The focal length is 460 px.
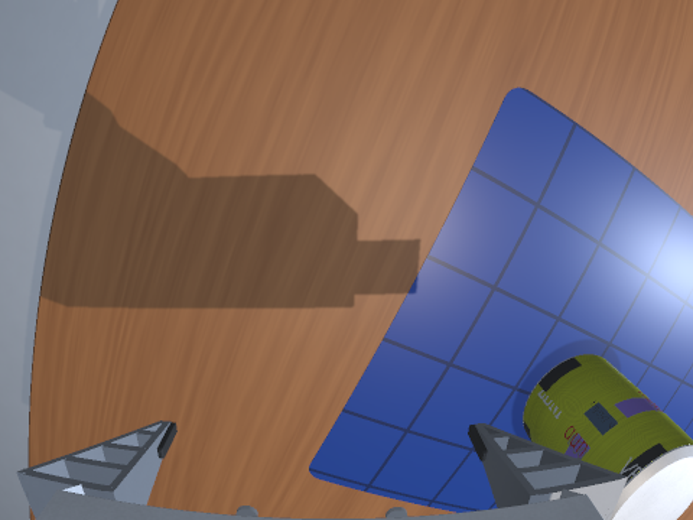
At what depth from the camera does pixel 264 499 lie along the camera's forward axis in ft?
0.926

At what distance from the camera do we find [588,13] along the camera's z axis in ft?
0.686

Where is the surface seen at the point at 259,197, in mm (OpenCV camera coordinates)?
(-43, -31, 224)

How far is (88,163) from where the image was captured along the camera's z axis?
0.688 ft

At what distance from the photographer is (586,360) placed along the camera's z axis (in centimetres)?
25.8

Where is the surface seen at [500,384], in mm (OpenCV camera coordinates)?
(97, 78, 270)

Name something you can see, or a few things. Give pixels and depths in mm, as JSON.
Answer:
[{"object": "can", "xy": [617, 436], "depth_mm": 194}]

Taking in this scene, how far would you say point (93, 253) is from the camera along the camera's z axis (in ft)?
0.733

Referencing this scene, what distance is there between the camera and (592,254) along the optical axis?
25.0cm

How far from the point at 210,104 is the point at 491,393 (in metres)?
0.233

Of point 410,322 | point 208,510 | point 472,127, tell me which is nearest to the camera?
point 472,127

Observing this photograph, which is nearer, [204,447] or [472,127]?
[472,127]

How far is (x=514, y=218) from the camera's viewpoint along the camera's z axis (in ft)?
0.785

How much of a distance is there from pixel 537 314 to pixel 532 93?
127mm

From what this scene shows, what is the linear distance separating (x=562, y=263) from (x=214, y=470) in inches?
9.96

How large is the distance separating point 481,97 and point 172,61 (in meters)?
0.156

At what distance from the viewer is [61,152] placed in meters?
0.930
